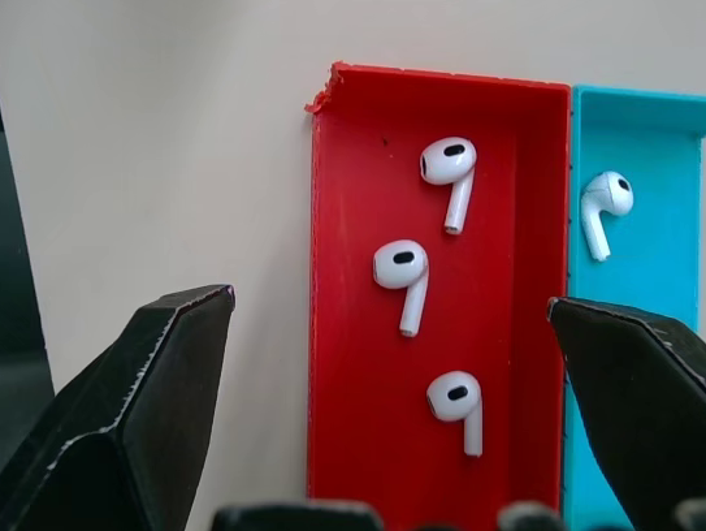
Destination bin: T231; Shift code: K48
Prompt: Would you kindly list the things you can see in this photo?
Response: I can see four white wireless earbuds, a red tray, a blue tray, a pale tabletop and black gripper fingers.

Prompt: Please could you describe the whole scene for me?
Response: A red tray and a blue tray sit side by side on a pale surface, seen from above. Three white wireless earbuds lie in the red one and a single earbud lies in the blue one. Black gripper fingers reach in from the left and right, and there is a dark area at the far left edge.

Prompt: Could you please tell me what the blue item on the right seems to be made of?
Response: It seems to be made of plastic.

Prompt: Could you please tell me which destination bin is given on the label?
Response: T231

Prompt: Report the point-to-point distance between the point at x=165, y=154 and the shallow red tray at x=336, y=354.
Response: around 8.6 cm

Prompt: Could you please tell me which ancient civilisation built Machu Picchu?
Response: The Inca

Prompt: Estimate the distance from the camera to the point at x=165, y=154.
Response: around 16.7 cm

Prompt: How long would a straight line from the point at x=380, y=268 to the point at x=364, y=137 be?
Response: around 4.5 cm

Prompt: Give the depth of the shallow red tray at x=336, y=354 relative to the camera.
Response: around 17.1 cm

